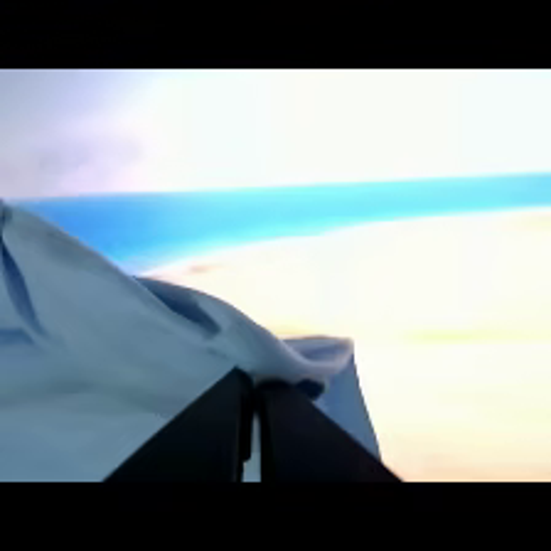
I want to know how far point <431, 284> is from the camera. A rough figure will do. Answer in a sentence.
=> Along the camera's viewing axis, point <431, 284> is 16 inches out.
Compare the depth of point <183, 446> and point <370, 303>. Which is farther? Answer in a sentence.
=> Given point <183, 446> and point <370, 303>, the farther one from the lens is point <370, 303>.
How much larger is the depth of point <62, 89> than that of point <198, 439>? A rough figure will do. Answer in a sentence.
=> Point <62, 89> is more remote from the camera than point <198, 439> by 11 inches.
What is the direct line distance between point <431, 284> and point <183, 446>? A rough figure will do. Answer in a sentence.
=> A string stretched from point <431, 284> to point <183, 446> would measure 13 inches.
how far is point <62, 89> from point <198, 439> in real life
A rough figure will do. Answer in a sentence.
=> A straight line from point <198, 439> to point <62, 89> would be 14 inches long.
What is the distance between the camera and point <365, 343>? A rough figure will do. Answer in a sentence.
=> Point <365, 343> appears at a camera distance of 17 inches.
How far does point <291, 198> lie from the point of view of this shot? A rough figure will do. Answer in a sentence.
=> Point <291, 198> lies at roughly 16 inches from the camera.
